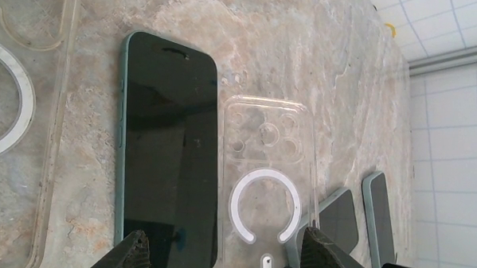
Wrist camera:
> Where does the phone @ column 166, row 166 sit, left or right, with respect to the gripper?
Left, that's it.
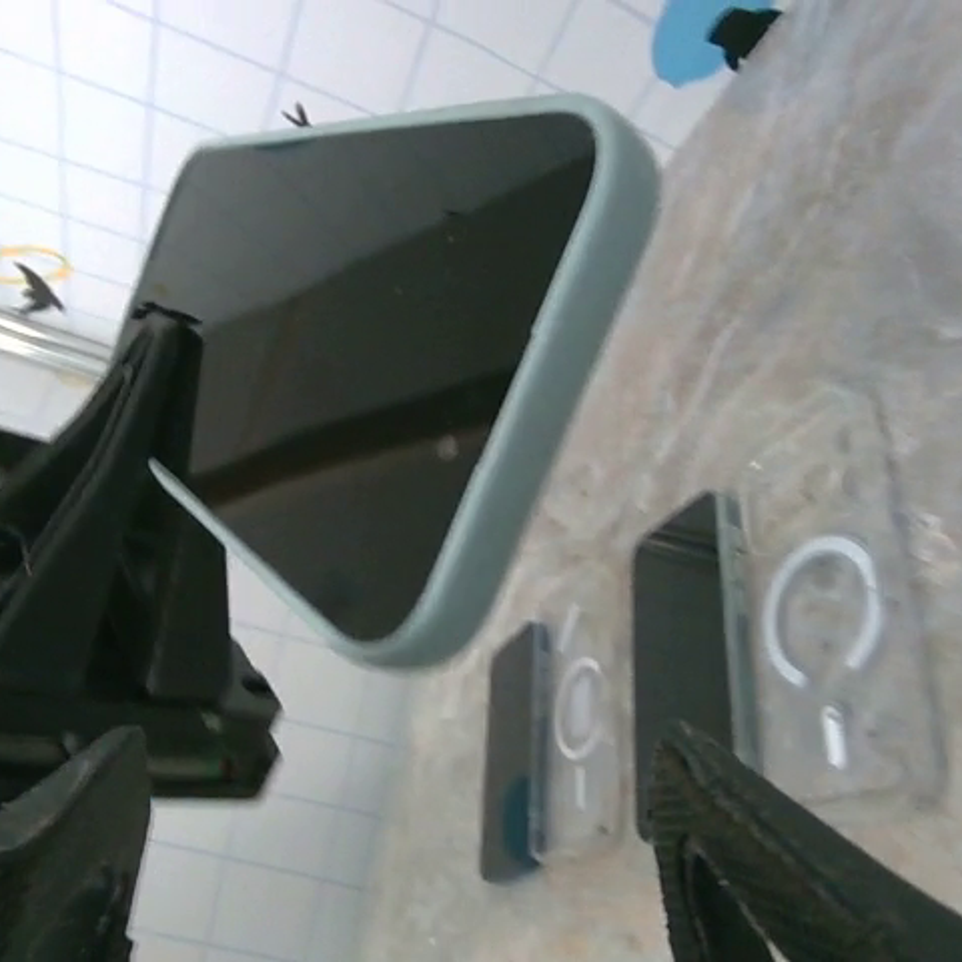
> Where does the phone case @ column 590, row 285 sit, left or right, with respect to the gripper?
Right, that's it.
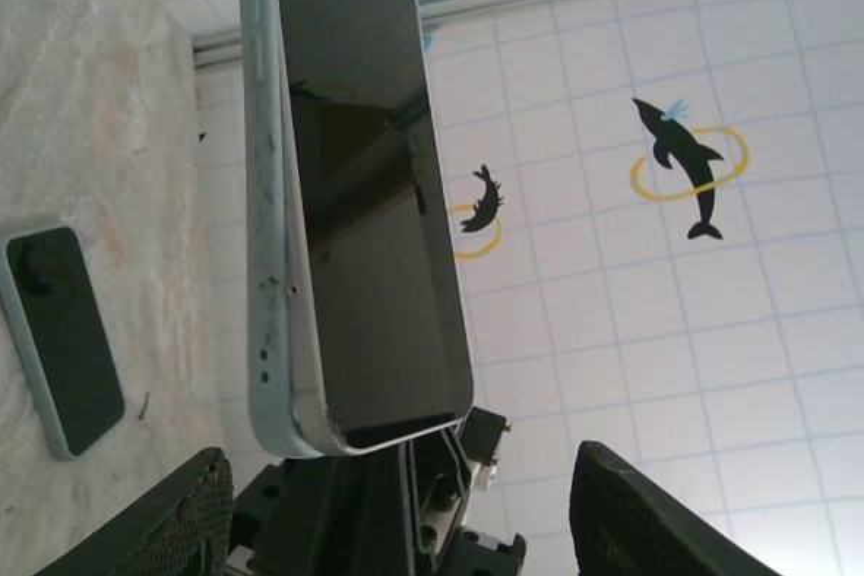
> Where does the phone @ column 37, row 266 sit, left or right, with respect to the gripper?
Left, that's it.
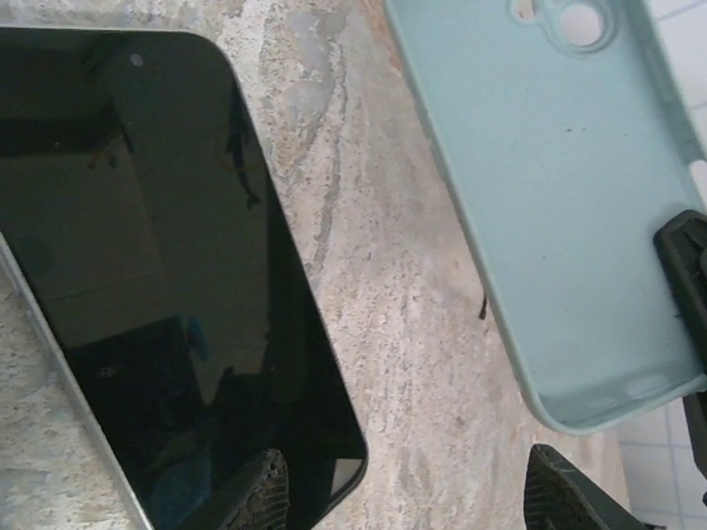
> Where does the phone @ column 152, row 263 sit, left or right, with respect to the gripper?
Left, that's it.
